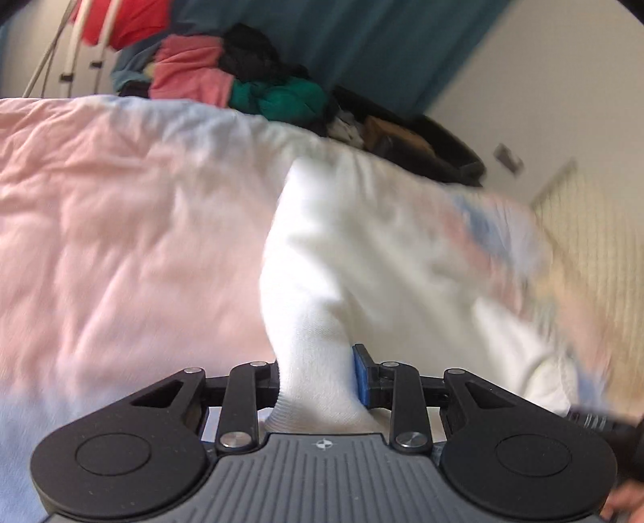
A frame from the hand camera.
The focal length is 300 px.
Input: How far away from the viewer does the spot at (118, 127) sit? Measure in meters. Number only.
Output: 0.247
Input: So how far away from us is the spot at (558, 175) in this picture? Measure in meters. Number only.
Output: 0.915
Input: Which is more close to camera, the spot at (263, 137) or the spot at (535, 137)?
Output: spot at (263, 137)
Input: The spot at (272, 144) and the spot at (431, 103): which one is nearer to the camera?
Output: spot at (272, 144)
